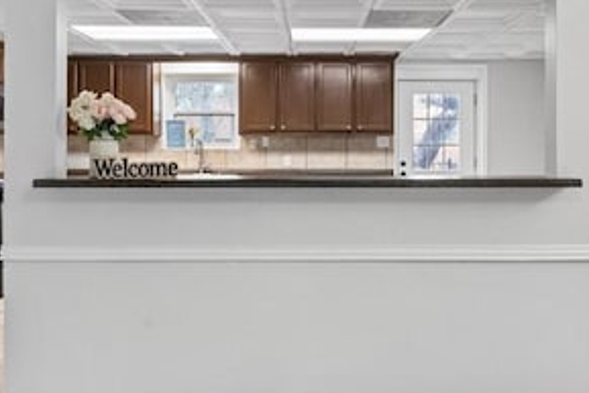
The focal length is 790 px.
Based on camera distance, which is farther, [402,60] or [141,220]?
[402,60]

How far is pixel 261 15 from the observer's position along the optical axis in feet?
19.2

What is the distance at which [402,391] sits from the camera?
3.58 meters

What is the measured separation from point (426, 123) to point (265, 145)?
191cm

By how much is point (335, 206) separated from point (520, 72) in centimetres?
601

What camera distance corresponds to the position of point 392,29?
6.37m

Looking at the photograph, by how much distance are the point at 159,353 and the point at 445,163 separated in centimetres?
602

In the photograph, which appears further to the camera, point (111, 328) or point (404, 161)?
point (404, 161)

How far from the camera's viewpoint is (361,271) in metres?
3.57

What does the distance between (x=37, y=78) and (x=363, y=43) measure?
4281 millimetres

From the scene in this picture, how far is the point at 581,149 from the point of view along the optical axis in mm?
3503

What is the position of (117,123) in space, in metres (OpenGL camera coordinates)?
(-0.84, 0.35, -3.73)

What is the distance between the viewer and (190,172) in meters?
8.42

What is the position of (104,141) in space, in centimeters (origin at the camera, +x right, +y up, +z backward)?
(-88, 26, -369)

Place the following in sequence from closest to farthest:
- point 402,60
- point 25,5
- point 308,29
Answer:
point 25,5 → point 308,29 → point 402,60

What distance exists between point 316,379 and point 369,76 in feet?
17.0

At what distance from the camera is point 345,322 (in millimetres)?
3581

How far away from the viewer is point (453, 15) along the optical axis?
5.78 meters

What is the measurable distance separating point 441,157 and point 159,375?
6.04 m

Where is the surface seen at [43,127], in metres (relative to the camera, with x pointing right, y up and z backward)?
(-1.12, 0.31, -3.51)

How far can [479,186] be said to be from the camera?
345 centimetres

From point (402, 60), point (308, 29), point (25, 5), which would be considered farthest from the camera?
point (402, 60)
